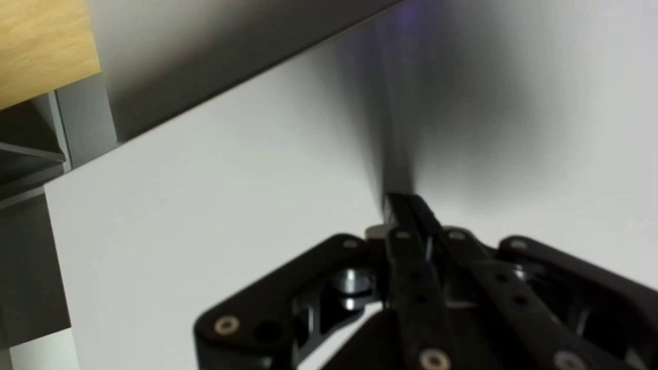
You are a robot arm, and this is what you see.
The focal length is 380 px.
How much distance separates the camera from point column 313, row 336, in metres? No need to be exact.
0.11 m

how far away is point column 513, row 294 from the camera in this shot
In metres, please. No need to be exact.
0.09 m

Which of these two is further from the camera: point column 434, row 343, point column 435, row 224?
Point column 435, row 224

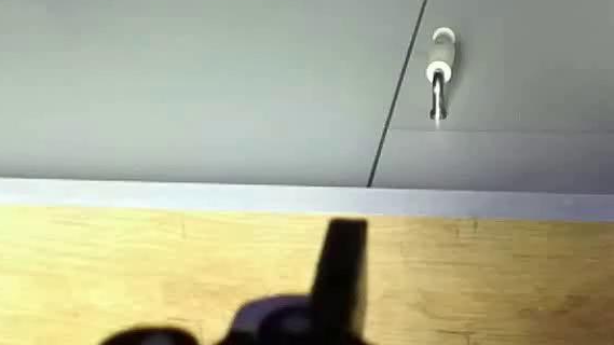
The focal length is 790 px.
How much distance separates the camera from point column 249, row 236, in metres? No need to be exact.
0.38 m

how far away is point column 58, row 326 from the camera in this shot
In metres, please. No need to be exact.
0.42 m

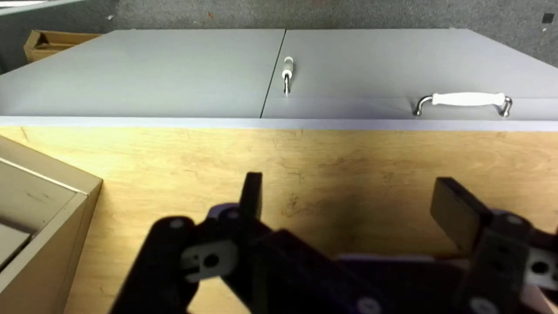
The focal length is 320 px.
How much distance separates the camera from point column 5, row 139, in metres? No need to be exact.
0.40 m

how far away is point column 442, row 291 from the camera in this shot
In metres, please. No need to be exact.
0.08 m

